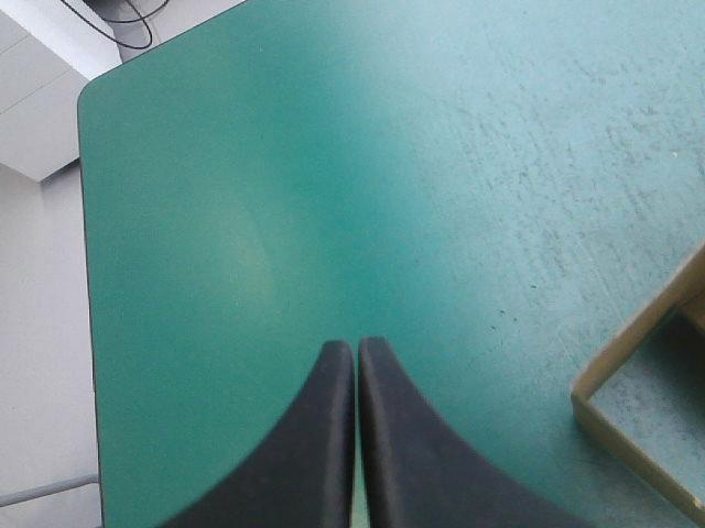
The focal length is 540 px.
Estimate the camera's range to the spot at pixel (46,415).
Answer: From where the picture was taken, the spot at pixel (46,415) is about 156.6 cm away.
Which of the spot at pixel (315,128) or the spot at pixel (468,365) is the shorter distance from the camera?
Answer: In the depth comparison of the spot at pixel (315,128) and the spot at pixel (468,365), the closer one is the spot at pixel (468,365).
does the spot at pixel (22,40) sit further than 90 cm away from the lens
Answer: Yes
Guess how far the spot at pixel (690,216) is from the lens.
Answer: In camera coordinates, the spot at pixel (690,216) has a depth of 39.1 cm.
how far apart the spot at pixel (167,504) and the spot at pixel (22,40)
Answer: Going straight from the spot at pixel (167,504) to the spot at pixel (22,40) covers 149.8 cm.
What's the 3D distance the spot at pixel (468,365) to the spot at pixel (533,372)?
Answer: The spot at pixel (468,365) and the spot at pixel (533,372) are 4.5 cm apart.
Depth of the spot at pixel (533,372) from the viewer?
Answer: The z-distance from the camera to the spot at pixel (533,372) is 38.9 cm.
